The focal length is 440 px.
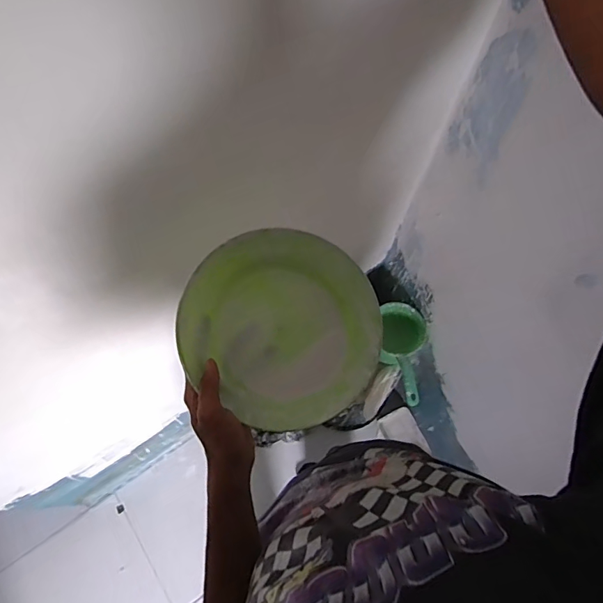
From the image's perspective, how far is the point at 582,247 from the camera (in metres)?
0.573

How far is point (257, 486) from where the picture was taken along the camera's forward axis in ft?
4.611

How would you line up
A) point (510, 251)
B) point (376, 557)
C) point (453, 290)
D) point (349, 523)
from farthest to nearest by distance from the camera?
point (453, 290), point (510, 251), point (349, 523), point (376, 557)

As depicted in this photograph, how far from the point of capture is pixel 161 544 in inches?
55.38

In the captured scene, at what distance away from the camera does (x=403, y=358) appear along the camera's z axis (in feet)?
3.516

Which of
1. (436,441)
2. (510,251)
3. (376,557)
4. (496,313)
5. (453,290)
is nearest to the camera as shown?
(376,557)

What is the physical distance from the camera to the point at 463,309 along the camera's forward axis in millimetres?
963

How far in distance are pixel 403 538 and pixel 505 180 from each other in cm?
59.5

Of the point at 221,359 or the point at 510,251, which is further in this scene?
the point at 510,251

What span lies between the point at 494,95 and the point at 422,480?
1.861 ft

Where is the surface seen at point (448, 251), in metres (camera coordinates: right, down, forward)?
(0.312, -0.107, 0.922)

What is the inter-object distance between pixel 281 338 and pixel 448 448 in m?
0.995

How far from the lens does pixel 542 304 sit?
0.716 metres

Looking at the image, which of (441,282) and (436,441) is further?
(436,441)

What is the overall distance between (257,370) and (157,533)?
3.981 feet

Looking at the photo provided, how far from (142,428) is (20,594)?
78.8 cm

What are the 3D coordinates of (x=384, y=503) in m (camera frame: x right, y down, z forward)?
(0.062, 0.150, 0.324)

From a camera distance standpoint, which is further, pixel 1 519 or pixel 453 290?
pixel 1 519

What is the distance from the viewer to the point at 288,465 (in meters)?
1.469

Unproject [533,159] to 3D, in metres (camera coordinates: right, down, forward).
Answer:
(0.318, -0.195, 0.599)

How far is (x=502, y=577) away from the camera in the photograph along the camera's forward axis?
57.1cm

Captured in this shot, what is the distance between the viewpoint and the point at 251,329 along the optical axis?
1.620 ft

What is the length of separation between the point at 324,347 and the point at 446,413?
2.826ft
